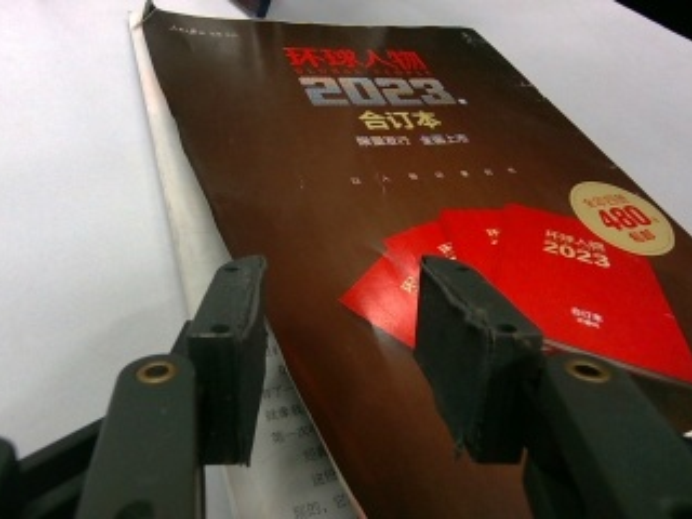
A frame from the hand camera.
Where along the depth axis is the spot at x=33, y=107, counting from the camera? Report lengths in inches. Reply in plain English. About 6.7 inches from the camera.
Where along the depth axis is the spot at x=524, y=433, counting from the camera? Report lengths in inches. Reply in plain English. About 3.0 inches from the camera.
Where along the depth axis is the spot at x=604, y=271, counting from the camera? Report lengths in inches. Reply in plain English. About 7.3 inches from the camera.
